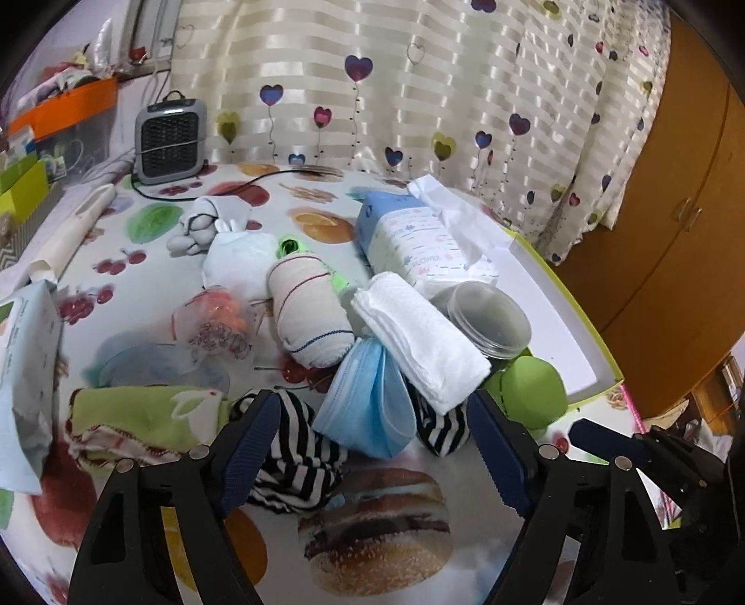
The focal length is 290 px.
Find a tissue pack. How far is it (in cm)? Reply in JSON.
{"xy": [402, 238], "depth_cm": 23.0}
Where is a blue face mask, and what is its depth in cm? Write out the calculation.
Position in the image: (366, 412)
Endpoints: (333, 379), (415, 419)
Span in pixels = sqrt((415 - 333)^2 + (419 - 379)^2) = 91 px
Physical span: about 5.1 cm
Distance = focal length * physical span / span in pixels = 290 * 5.1 / 91 = 16.3 cm
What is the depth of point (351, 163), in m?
0.611
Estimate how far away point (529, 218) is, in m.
0.825
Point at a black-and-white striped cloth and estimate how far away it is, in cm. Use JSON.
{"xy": [301, 469], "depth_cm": 12.2}
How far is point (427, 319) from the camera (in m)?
0.185
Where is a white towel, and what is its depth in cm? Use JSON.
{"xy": [441, 362], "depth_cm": 17.0}
